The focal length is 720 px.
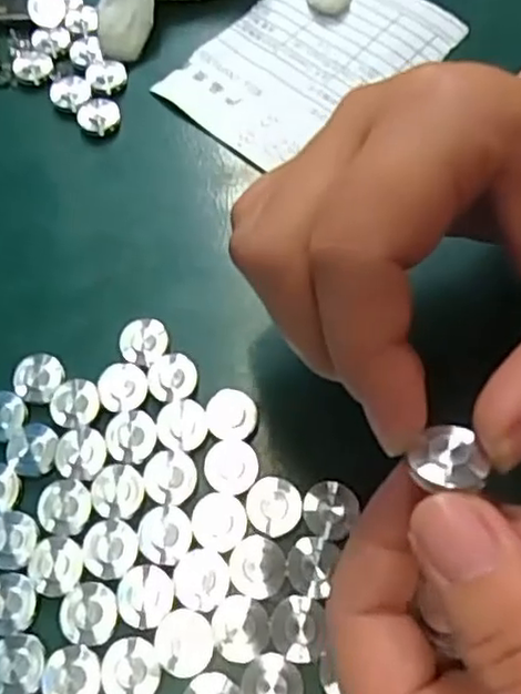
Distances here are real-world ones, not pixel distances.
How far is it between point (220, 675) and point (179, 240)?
13.1cm

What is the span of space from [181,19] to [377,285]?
201 mm

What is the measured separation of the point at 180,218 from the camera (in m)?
0.245

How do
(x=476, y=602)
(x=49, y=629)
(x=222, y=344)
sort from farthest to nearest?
1. (x=222, y=344)
2. (x=49, y=629)
3. (x=476, y=602)

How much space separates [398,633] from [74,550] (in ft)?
0.304

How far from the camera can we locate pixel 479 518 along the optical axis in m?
0.133

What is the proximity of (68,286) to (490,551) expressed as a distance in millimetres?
160

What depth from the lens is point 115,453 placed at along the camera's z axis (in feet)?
0.687

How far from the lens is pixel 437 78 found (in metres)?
0.139

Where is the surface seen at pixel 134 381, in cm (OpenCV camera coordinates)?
(-3.9, 1.0, 21.8)

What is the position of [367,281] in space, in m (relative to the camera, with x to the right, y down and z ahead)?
(0.020, -0.013, 0.133)

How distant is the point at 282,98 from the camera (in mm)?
263

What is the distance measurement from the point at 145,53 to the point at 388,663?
230 mm

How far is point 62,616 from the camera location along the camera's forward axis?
7.61 inches

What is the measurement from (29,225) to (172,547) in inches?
4.86

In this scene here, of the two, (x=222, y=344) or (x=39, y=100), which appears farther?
(x=39, y=100)

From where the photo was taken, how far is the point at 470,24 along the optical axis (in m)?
0.276

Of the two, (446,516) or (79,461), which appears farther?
(79,461)

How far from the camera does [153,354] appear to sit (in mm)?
221

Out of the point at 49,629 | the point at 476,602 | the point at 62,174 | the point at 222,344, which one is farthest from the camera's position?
the point at 62,174

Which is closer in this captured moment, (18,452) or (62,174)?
(18,452)

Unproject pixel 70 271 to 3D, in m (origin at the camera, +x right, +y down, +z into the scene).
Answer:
(-0.065, -0.027, 0.239)

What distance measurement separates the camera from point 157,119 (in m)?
0.263
